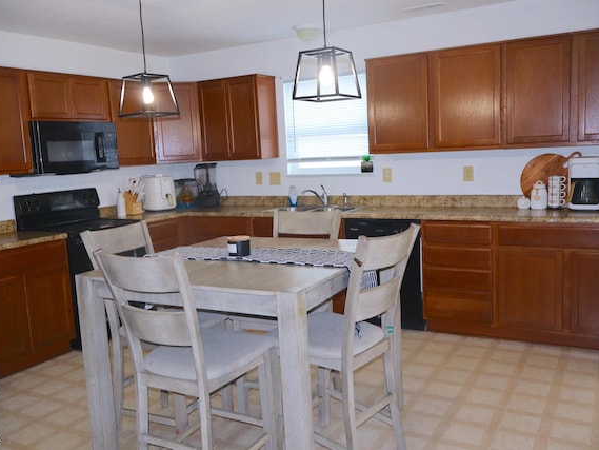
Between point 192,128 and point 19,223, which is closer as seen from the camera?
point 19,223

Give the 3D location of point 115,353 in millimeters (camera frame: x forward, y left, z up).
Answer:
(2527, 852, -594)

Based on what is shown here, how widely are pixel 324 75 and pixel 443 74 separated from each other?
1.74 meters

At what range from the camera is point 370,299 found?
213cm

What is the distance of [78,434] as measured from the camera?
8.99 feet

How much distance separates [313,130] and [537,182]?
1.97 meters

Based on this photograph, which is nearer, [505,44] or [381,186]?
[505,44]

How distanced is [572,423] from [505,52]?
2.38 m

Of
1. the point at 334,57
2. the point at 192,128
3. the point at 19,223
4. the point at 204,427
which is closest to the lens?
the point at 204,427

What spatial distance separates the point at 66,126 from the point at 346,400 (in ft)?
10.0

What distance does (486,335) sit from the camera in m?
3.75

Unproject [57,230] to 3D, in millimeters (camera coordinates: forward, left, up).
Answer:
(4007, 1775, -39)

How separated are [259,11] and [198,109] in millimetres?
1444

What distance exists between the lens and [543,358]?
3.37 metres

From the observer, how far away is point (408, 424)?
105 inches

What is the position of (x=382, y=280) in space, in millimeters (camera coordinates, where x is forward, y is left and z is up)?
(2738, -419, -281)

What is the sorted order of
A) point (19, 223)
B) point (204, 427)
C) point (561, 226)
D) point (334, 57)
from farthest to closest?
point (19, 223)
point (561, 226)
point (334, 57)
point (204, 427)

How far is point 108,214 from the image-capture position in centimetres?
482

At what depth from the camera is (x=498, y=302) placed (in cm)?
366

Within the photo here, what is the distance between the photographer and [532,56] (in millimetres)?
3599

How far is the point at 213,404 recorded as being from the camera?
3.01 meters

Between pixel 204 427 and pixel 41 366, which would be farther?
pixel 41 366

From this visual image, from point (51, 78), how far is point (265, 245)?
2268 millimetres
